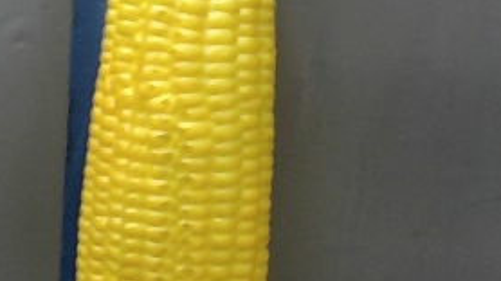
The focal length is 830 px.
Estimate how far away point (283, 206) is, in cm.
24.2
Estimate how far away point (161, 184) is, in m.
0.20
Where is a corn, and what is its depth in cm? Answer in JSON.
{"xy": [179, 166], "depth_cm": 19.7}
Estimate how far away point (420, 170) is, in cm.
23.4
